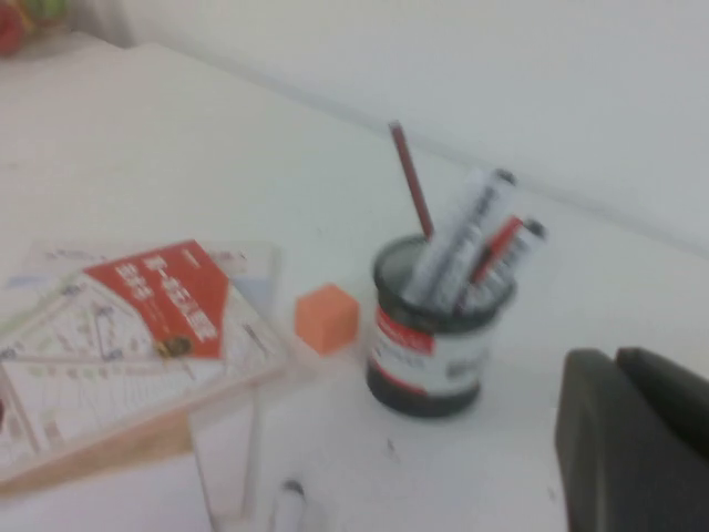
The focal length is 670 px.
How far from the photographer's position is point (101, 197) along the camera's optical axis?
71.6 cm

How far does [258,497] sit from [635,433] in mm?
361

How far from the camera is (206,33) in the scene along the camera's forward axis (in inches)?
39.87

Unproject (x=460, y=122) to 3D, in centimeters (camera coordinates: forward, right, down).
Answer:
(80.0, 13.7, -18.0)

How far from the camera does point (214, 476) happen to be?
1.395ft

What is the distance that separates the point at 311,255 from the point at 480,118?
284 millimetres

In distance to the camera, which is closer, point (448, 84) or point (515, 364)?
point (515, 364)

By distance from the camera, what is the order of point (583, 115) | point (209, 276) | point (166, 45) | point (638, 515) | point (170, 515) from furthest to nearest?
1. point (166, 45)
2. point (583, 115)
3. point (209, 276)
4. point (170, 515)
5. point (638, 515)

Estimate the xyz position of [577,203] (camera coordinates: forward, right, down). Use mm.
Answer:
(753, 260, -79)

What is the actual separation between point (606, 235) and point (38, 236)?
57.4cm

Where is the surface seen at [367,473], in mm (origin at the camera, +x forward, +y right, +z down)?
(438, 14, 131)

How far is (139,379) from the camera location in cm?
48.5

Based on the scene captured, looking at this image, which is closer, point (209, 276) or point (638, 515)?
point (638, 515)

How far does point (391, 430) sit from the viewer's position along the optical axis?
18.47 inches

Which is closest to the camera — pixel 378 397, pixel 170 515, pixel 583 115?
pixel 170 515

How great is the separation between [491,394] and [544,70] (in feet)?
1.23

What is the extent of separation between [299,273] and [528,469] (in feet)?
0.89

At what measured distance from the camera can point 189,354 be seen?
508 mm

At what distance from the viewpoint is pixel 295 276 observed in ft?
2.02

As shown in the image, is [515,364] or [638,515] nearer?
[638,515]

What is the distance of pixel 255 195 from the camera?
73.8 centimetres

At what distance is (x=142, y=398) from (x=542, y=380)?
299 millimetres

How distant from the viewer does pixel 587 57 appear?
0.67 metres
